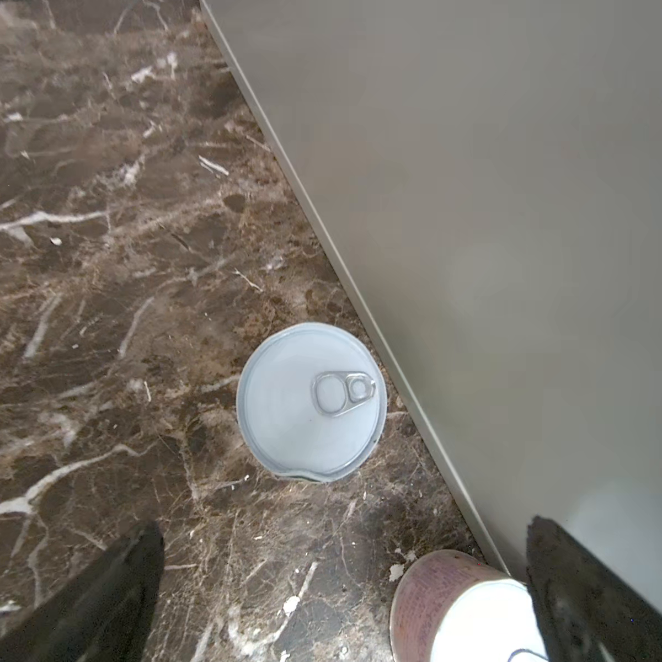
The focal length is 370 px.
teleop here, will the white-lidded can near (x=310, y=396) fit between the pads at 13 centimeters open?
Yes

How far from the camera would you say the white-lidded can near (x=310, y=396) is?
About 19 centimeters from the camera.

